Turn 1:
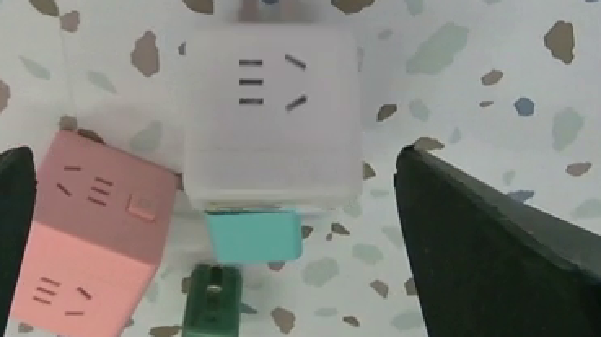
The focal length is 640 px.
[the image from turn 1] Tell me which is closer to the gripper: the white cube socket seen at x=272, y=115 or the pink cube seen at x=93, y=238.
white cube socket
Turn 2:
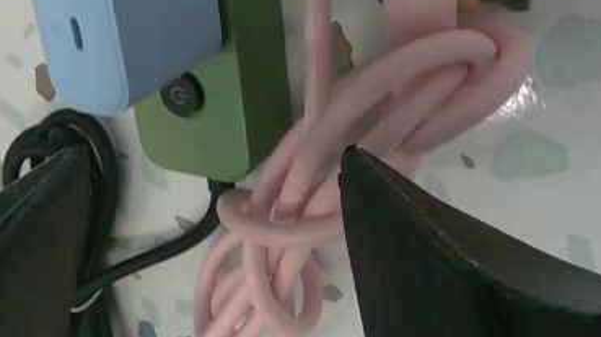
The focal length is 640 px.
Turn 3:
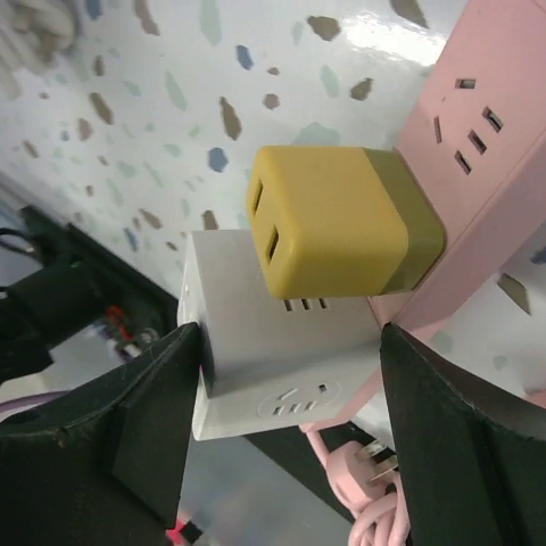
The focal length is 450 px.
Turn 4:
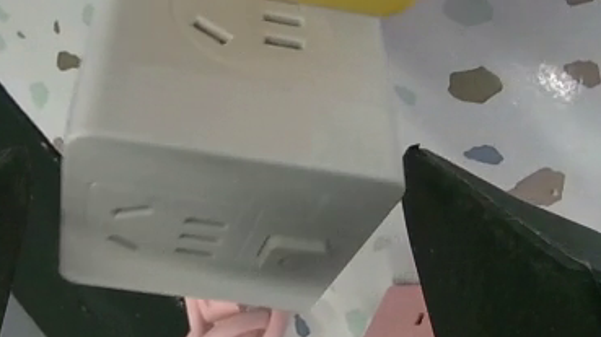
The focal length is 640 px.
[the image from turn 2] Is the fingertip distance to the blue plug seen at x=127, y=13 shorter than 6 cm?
yes
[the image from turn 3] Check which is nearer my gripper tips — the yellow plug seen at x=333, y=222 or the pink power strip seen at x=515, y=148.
yellow plug
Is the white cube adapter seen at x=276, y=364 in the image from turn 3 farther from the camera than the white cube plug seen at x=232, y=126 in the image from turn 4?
yes
